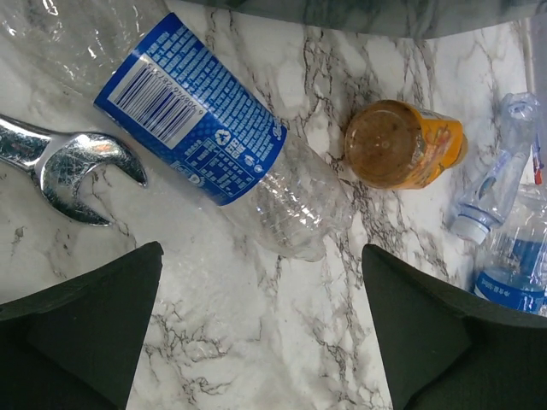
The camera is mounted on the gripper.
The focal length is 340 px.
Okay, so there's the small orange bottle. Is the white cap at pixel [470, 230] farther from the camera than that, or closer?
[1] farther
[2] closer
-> [1]
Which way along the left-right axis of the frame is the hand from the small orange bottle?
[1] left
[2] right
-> [1]
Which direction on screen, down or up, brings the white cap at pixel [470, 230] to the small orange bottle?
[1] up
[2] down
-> [1]
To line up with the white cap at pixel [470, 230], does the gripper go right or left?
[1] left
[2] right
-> [2]
